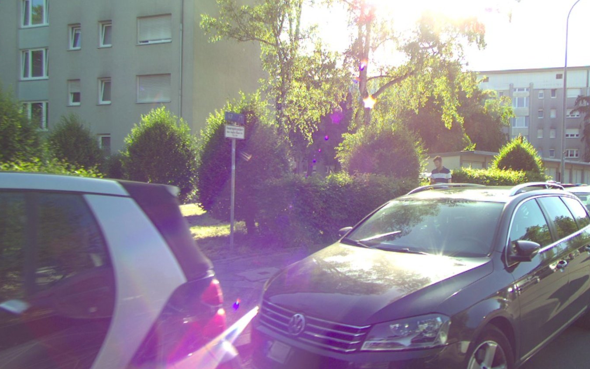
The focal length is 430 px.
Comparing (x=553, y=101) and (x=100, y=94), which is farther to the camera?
(x=553, y=101)

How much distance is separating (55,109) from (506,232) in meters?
23.3

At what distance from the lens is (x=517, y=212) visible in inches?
157

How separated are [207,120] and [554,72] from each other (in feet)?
210

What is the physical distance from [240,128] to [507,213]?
517 centimetres

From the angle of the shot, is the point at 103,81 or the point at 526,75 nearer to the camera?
the point at 103,81

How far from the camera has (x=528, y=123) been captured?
6017 centimetres

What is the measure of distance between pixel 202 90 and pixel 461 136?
1854 centimetres

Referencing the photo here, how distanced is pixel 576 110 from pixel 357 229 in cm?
6678

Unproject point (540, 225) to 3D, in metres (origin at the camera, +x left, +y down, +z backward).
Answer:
(-2.20, 0.35, -3.86)

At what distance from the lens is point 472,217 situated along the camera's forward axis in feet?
17.7

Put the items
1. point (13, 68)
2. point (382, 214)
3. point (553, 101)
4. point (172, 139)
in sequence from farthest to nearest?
point (553, 101), point (13, 68), point (172, 139), point (382, 214)

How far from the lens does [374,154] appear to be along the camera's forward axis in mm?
11752

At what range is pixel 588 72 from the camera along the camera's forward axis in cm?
5769

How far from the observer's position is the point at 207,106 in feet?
68.7

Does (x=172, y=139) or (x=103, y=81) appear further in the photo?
(x=103, y=81)

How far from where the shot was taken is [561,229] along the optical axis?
14.0ft

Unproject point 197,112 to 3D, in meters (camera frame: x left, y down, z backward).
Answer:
(4.50, -3.19, -19.99)

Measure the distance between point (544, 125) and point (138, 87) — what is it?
188 ft

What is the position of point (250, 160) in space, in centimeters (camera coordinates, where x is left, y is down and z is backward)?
(87, -45, -853)

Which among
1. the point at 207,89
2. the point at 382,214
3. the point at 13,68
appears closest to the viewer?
the point at 382,214

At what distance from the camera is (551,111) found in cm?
5914

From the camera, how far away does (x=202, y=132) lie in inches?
359
